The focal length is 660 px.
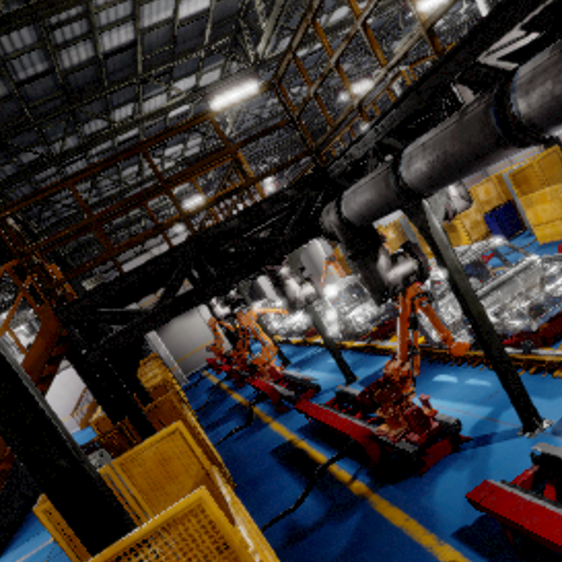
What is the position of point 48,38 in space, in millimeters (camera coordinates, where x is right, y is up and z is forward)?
(-4227, 4501, 14524)

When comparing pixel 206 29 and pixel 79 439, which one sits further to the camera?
pixel 79 439

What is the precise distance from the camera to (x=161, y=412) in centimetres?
1269

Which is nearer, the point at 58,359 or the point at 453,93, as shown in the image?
the point at 453,93

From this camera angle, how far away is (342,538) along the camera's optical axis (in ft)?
26.3

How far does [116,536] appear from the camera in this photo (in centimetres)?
671

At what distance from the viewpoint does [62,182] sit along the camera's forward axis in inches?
359

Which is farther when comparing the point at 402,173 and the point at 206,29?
the point at 206,29

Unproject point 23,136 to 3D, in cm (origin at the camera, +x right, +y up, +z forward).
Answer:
(-632, 349, 1923)

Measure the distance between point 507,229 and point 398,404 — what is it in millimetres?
14784

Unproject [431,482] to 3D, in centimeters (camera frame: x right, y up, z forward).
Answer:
(195, -262, 804)

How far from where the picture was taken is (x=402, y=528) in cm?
735

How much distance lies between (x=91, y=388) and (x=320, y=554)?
7803mm

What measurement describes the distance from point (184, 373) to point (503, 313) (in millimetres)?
31940

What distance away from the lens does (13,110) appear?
17244 millimetres

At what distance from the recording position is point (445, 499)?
291 inches

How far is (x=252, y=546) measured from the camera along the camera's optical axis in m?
5.34

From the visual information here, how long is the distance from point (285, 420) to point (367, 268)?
8100 mm

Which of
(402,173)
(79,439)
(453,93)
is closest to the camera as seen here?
(453,93)

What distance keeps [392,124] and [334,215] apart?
67.1 inches

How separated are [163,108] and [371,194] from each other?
12.8m

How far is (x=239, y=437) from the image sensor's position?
1689cm

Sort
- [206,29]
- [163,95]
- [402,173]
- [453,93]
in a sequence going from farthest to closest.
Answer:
[163,95], [206,29], [402,173], [453,93]
